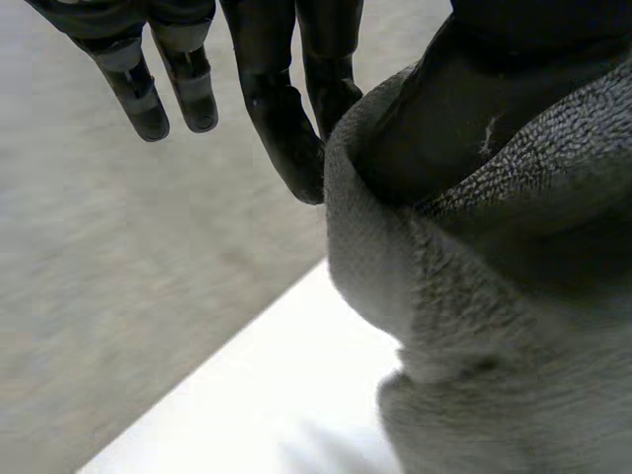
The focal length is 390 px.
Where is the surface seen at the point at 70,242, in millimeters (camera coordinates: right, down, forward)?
(-347, 3, 541)

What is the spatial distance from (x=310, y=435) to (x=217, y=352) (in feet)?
1.10

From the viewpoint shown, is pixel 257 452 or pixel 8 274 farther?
pixel 8 274

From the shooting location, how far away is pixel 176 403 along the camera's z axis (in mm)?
543

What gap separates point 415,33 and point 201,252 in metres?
0.66

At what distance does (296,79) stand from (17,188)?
0.47 meters

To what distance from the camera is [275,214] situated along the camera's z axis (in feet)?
2.25

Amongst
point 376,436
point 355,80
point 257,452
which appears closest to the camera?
point 376,436

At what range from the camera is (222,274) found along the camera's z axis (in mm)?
640

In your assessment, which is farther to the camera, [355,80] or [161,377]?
[355,80]

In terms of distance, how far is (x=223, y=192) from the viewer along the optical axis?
25.34 inches

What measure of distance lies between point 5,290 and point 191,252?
0.24 meters

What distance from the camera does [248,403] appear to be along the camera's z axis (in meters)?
0.43

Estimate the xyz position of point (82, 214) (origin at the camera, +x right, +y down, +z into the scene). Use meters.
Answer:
(-0.334, -0.036, 0.548)

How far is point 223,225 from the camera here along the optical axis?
0.64 metres

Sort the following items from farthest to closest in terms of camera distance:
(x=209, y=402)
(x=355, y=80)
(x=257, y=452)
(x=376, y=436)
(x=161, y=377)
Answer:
(x=355, y=80) → (x=161, y=377) → (x=209, y=402) → (x=257, y=452) → (x=376, y=436)

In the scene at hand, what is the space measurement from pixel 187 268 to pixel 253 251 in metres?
0.11

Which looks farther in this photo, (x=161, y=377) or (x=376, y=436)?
(x=161, y=377)

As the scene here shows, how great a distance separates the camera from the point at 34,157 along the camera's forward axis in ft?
1.72

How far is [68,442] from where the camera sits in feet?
1.75

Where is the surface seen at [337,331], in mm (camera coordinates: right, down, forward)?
(24, 107, 457)

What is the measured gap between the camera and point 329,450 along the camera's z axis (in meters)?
0.30

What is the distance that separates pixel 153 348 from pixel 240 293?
156mm
